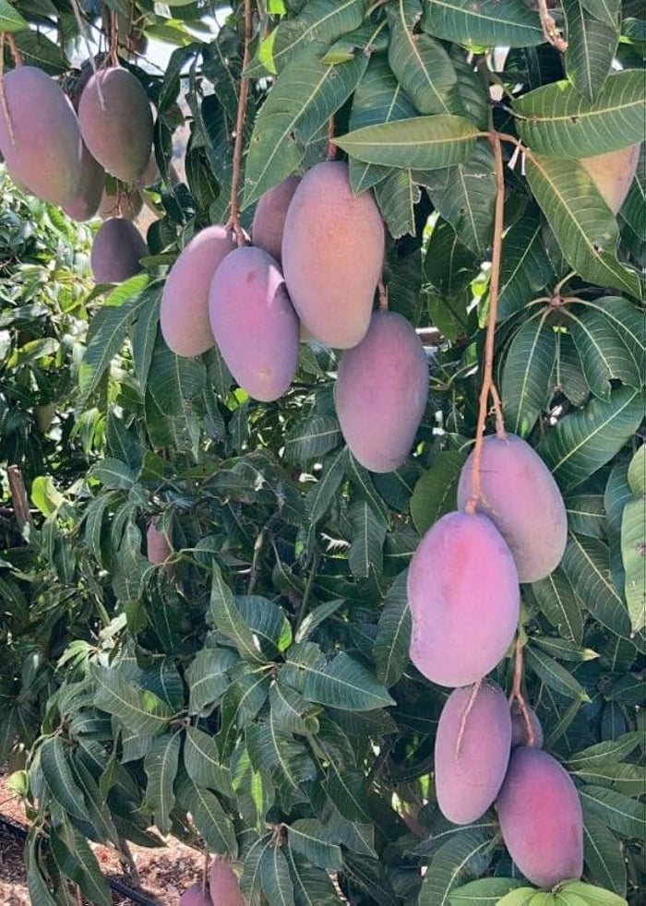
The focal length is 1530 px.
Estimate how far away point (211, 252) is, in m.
1.225
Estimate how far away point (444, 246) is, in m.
1.309
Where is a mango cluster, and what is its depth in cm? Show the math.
Location: (478, 641)
Edges: (485, 438), (533, 881)
Size in the image = sqrt((533 - 485)**2 + (881 - 438)**2) = 446 px
True size ~ 32.7 cm
Distance from the camera = focal length * true size / size in the image = 1530 * 32.7 / 446 = 112.2 cm
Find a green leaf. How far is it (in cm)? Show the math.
Location: (296, 115)
Edges: (243, 204), (359, 54)
Size in the image = sqrt((359 - 243)**2 + (204 - 54)**2) = 190 px
True size ~ 13.4 cm
Distance from the camera = focal length * true size / size in the image = 1530 * 13.4 / 190 = 107.9 cm
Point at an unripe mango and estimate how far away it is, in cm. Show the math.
Location: (332, 255)
Edges: (327, 162), (338, 347)
Size in the image = sqrt((338 - 327)**2 + (347 - 162)**2) = 185 px
True size ~ 13.5 cm
Distance from the camera = focal length * true size / size in the image = 1530 * 13.5 / 185 = 111.6 cm
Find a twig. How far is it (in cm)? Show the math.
Location: (490, 328)
Edges: (473, 511), (498, 137)
Size in the image = sqrt((498 - 473)**2 + (511 - 137)**2) = 375 px
True size ~ 26.7 cm
Distance from the camera = focal length * true size / size in the image = 1530 * 26.7 / 375 = 108.9 cm
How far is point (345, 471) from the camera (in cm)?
142.6
